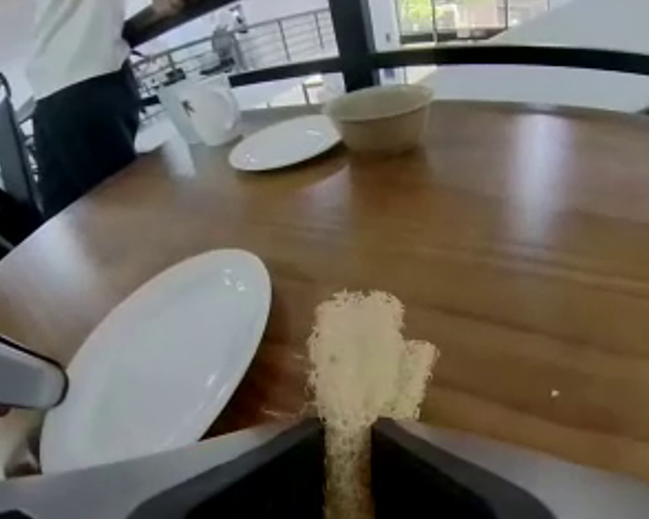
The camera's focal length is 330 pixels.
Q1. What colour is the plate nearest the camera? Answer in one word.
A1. White

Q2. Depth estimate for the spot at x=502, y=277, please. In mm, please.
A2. 176 millimeters.

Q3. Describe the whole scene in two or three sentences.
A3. A gripper reaches over a brown wooden table with two white plates, a bowl and a white container on it. A person in a white top and dark bottoms stands at the far left. Behind the table are dark bars, railings and a bright, open space.

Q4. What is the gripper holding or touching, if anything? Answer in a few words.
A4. A rough, fibrous beige object, like a loofah

